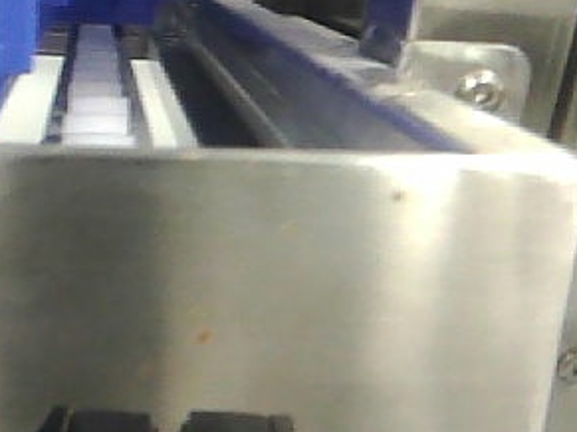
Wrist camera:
Which one is more distant from the lens: point x=427, y=72 or point x=338, y=405?
Answer:
Point x=427, y=72
Which one is more distant from the lens: point x=296, y=415 or point x=371, y=22?
Answer:
Point x=371, y=22
Could you estimate how far point x=278, y=409 is from the camera? (in mm)
Answer:
180 millimetres
Is the camera more than 74 millimetres away from point x=264, y=232? Reply YES or NO.
Answer:
YES
What's the z-distance of point x=417, y=385 from the camera? (in mm)
Answer:
190 millimetres
